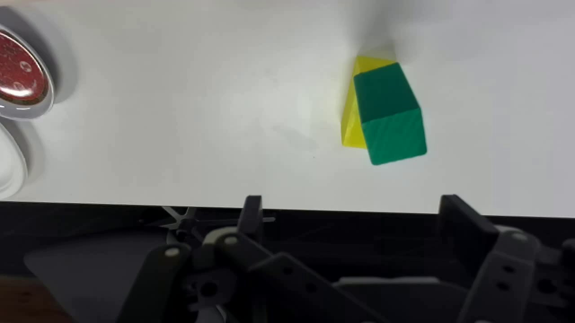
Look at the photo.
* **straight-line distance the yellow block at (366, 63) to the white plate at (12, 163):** 13.5 inches
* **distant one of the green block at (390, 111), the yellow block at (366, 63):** The yellow block
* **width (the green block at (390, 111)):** 1.1 inches
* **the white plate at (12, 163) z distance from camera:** 12.6 inches
